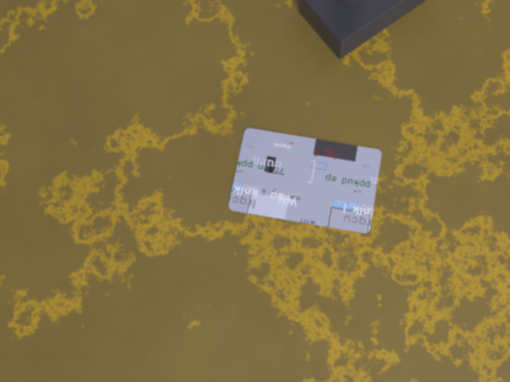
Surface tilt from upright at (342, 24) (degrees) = 90
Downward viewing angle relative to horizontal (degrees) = 71
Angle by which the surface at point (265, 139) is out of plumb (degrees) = 90
